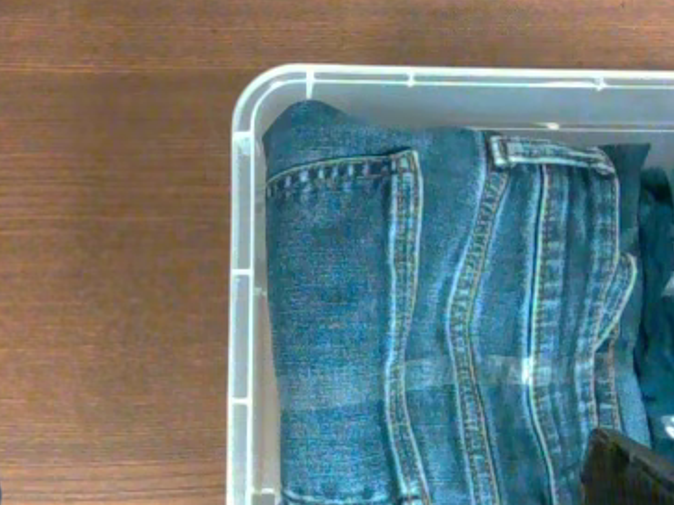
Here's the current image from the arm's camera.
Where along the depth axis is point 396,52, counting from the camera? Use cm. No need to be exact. 41 cm, roughly.
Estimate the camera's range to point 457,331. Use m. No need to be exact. Depth: 0.28 m.
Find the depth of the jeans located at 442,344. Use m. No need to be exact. Depth: 0.27 m.
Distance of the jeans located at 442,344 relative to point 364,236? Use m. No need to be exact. My estimate is 0.07 m.
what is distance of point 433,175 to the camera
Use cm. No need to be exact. Close to 25 cm.
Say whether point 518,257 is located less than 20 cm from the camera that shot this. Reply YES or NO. NO
